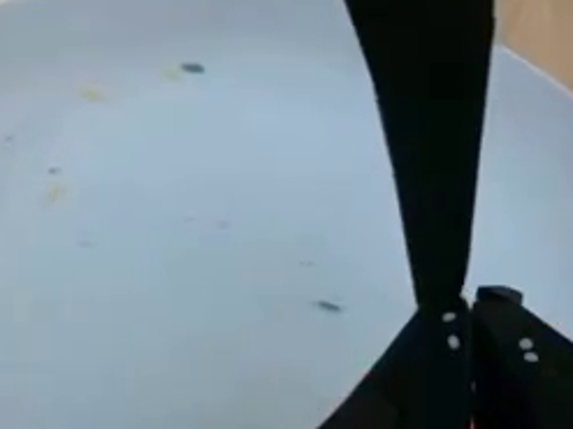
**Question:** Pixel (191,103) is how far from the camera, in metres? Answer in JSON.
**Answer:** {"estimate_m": 0.18}

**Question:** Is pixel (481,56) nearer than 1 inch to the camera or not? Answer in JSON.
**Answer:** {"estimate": false}

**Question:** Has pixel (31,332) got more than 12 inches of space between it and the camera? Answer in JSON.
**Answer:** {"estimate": false}

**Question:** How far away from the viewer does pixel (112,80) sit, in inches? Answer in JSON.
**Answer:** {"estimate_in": 7}

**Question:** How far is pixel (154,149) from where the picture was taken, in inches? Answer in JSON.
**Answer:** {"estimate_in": 7}

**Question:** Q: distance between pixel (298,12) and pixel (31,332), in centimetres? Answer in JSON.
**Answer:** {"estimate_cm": 12}

